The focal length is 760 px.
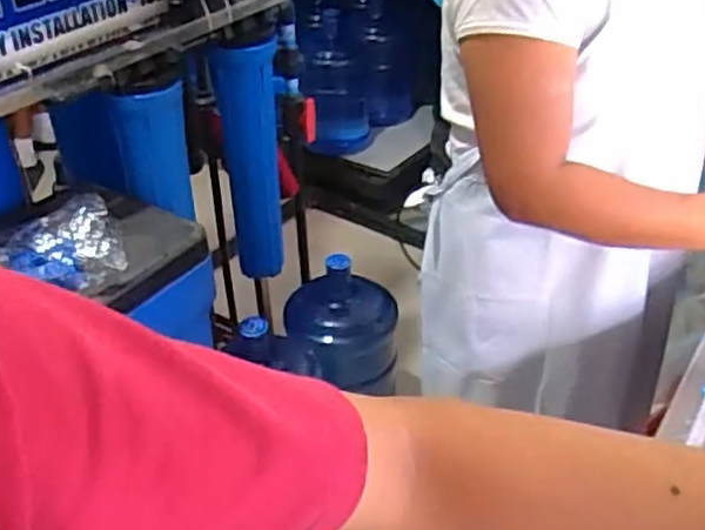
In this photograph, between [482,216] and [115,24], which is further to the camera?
[115,24]

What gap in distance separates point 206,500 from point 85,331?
73 millimetres

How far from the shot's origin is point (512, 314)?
0.98m

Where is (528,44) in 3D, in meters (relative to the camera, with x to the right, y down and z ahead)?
(0.171, -0.215, 0.751)

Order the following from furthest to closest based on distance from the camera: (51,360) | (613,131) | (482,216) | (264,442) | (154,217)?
(154,217) > (482,216) > (613,131) > (264,442) > (51,360)

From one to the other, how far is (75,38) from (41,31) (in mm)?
48

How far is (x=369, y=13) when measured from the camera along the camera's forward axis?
2.60 m

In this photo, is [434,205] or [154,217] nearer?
[434,205]

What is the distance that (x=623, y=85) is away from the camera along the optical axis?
830 mm

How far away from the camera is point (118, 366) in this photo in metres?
0.24

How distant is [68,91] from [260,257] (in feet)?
2.73

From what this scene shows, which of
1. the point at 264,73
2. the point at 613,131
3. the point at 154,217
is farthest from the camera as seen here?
the point at 264,73

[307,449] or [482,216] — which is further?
[482,216]

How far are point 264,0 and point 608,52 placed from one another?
2.264ft

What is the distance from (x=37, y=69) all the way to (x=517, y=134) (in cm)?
67.9

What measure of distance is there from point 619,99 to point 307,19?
187.2 cm

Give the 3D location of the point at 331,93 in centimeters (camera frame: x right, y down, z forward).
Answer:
(-6.5, -53.5, 237.1)

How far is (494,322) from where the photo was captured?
994 millimetres

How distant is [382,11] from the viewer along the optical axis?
2.59m

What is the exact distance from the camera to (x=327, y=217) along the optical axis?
96.93 inches

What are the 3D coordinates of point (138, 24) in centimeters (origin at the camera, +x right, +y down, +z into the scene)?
(-33.5, -37.6, 117.4)

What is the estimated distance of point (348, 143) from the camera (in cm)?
253.5

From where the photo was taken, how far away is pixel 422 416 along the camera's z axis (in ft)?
1.11
